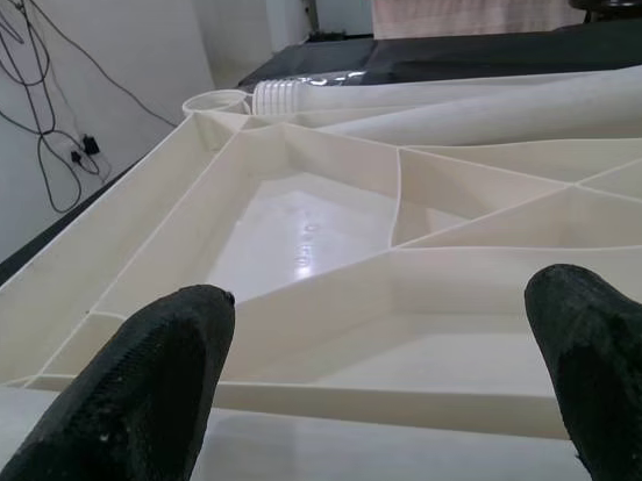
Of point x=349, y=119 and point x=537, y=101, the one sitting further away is point x=349, y=119.
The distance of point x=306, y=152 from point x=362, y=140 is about 1.8 in.
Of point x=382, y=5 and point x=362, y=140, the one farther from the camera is point x=382, y=5.
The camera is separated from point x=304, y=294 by 6.4 in.
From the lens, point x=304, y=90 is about 13.0 in away.
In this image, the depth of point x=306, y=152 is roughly 11.6 in.
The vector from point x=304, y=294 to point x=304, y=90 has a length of 8.2 in.
